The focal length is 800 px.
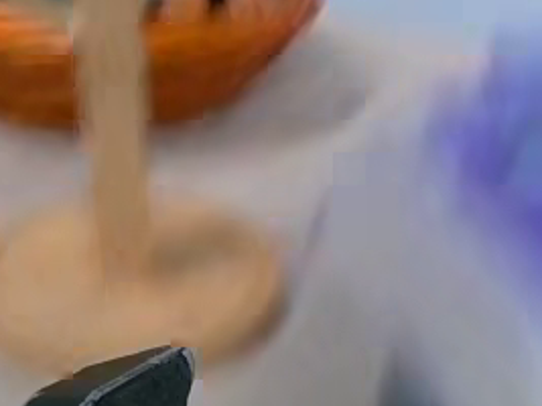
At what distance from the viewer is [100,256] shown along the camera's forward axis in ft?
0.920

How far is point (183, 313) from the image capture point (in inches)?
10.42

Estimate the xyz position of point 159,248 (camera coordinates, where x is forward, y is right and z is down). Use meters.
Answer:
(0.297, -0.039, 0.017)

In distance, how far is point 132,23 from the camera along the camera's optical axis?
248mm

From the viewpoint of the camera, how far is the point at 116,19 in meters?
0.246

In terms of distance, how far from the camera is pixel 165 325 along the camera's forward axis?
25.9cm

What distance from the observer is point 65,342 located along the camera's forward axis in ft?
0.821

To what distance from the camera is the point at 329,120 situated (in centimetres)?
45.1

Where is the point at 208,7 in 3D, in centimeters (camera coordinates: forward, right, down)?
(46.0, -3.3, -10.6)

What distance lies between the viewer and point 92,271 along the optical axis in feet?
0.925

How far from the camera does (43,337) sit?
250mm
